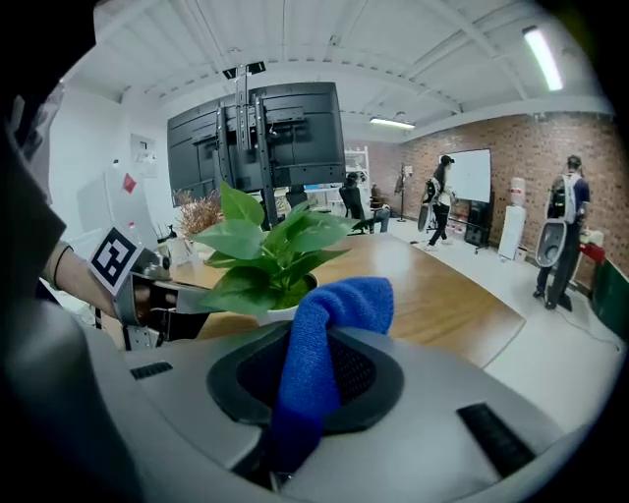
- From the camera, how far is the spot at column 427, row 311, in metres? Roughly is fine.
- Estimated at 0.20 metres.
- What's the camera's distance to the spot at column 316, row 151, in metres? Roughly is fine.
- I'd say 0.76 metres.
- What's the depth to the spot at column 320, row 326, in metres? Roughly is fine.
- 0.09 metres from the camera.
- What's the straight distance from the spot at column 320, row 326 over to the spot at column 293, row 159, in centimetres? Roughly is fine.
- Just about 89 centimetres.
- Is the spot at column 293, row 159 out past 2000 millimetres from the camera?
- Nope
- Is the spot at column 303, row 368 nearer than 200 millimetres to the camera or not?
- Yep
